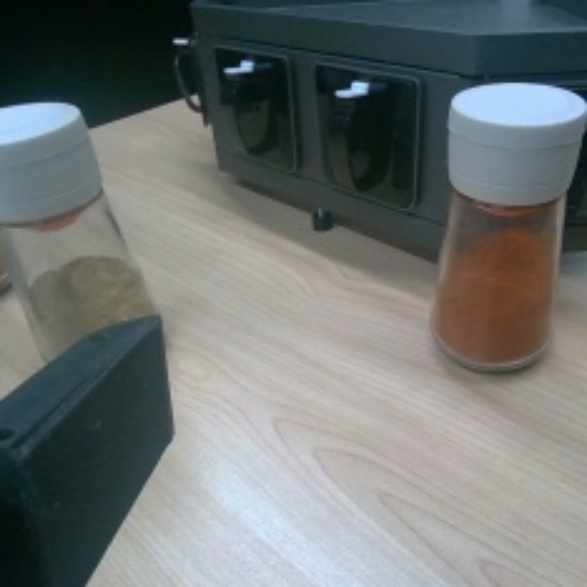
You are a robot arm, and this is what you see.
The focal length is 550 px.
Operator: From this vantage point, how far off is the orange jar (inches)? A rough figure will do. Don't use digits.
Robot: Ten inches
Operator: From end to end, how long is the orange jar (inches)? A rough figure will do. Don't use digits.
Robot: Six inches
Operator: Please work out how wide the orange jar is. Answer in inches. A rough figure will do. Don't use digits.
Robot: Two inches
